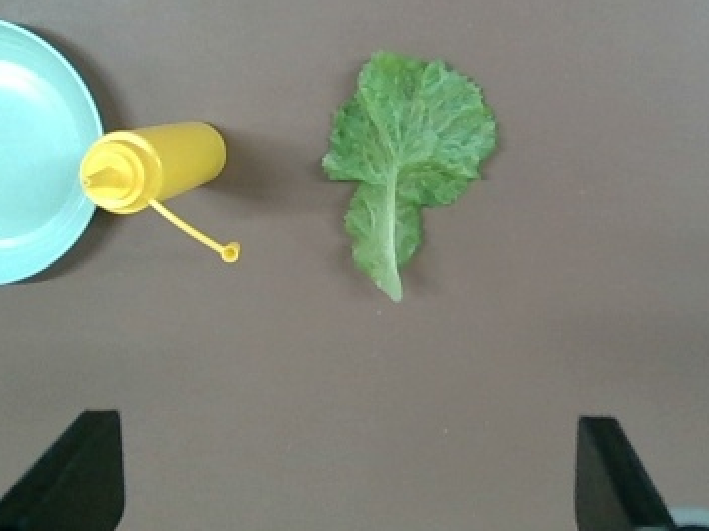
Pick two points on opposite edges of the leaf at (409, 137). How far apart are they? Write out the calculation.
Physical size ≈ 13.9 cm
Endpoints: (349, 231), (454, 70)
Size in the image = √((454 - 349)² + (231 - 70)²) = 192 px
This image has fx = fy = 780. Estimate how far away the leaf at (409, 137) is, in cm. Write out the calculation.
Depth = focal length × physical size / size in the image = 780 × 13.9 / 192 = 56.5 cm
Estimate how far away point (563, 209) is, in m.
0.568
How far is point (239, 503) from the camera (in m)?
0.605
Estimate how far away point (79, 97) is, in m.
0.566
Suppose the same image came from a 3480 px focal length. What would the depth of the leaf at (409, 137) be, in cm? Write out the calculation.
Depth = focal length × physical size / size in the image = 3480 × 13.9 / 192 = 251.9 cm
